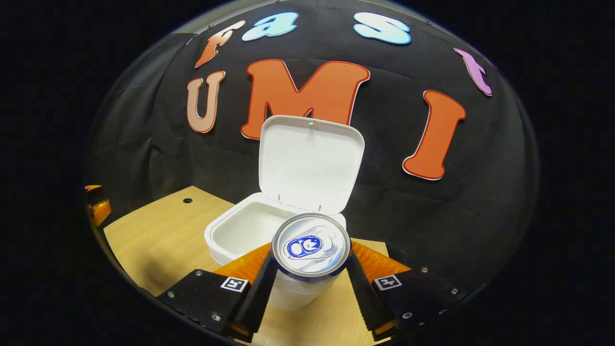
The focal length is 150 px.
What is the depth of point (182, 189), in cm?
66.8
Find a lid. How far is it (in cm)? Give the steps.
Pixel: (310, 155)
Opposite edges: (259, 153), (357, 173)
Apparent size = sqrt((357 - 259)**2 + (173 - 153)**2) = 100 px
True size ~ 18.5 cm
Distance from the camera = focal length * true size / apparent size = 150 * 18.5 / 100 = 27.8 cm
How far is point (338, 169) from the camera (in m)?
0.258
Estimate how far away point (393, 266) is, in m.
0.081
